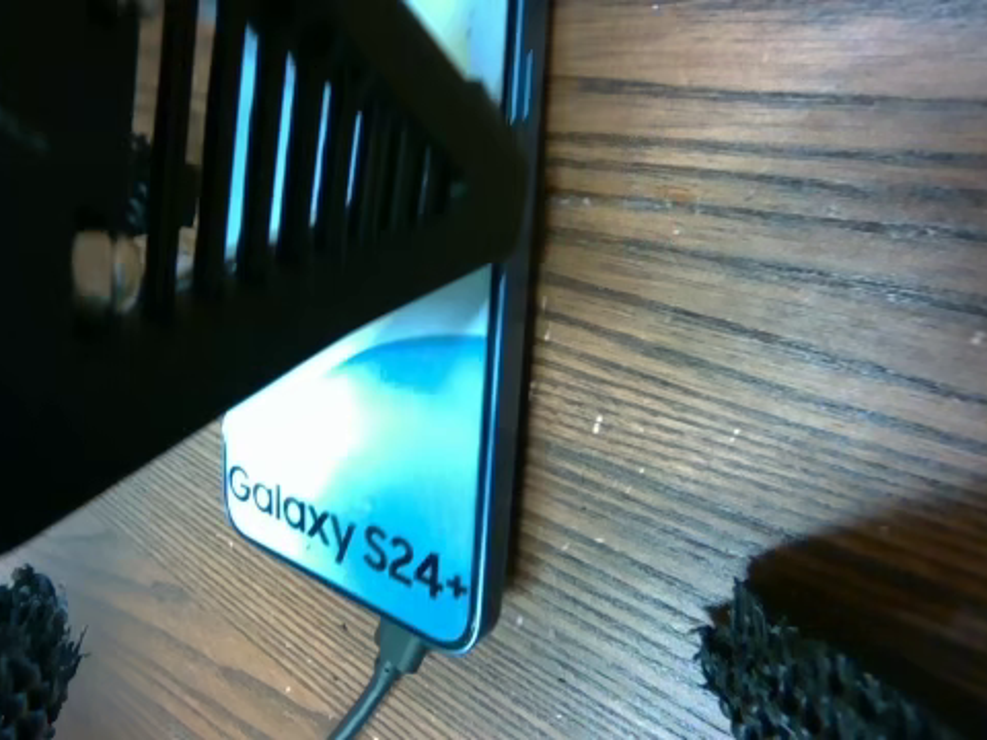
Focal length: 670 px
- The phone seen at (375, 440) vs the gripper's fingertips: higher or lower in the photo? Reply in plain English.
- The phone seen at (375, 440) is higher in the photo.
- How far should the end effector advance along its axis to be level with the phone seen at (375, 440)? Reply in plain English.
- For the fingertips to be even with the phone seen at (375, 440), the arm must advance 3.7 centimeters.
